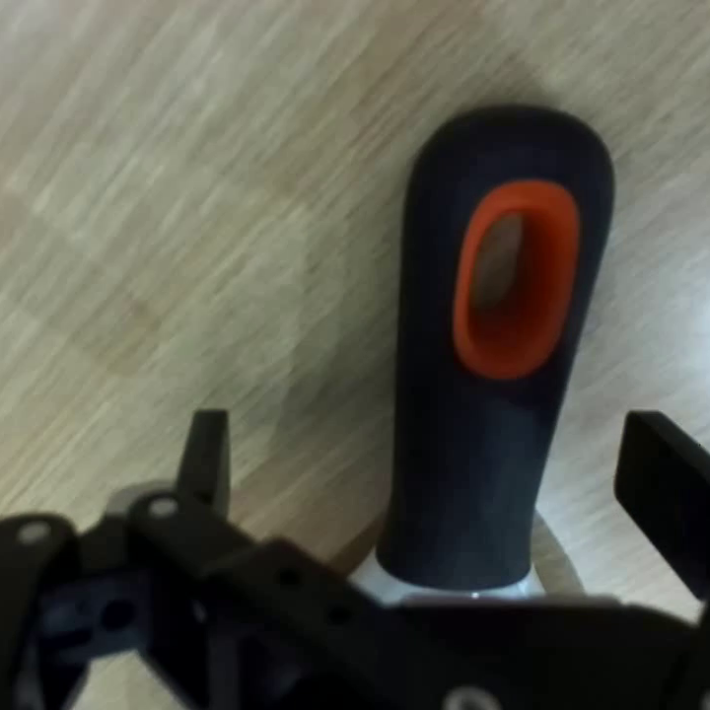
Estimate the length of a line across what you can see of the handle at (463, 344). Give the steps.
Physical span ≈ 3.4 cm
Edge pixels: (398, 337), (573, 358)
Span in pixels = √((573 - 398)² + (358 - 337)²) = 176 px
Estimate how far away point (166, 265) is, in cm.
15.4
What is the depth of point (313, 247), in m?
0.15
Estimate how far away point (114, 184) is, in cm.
14.4
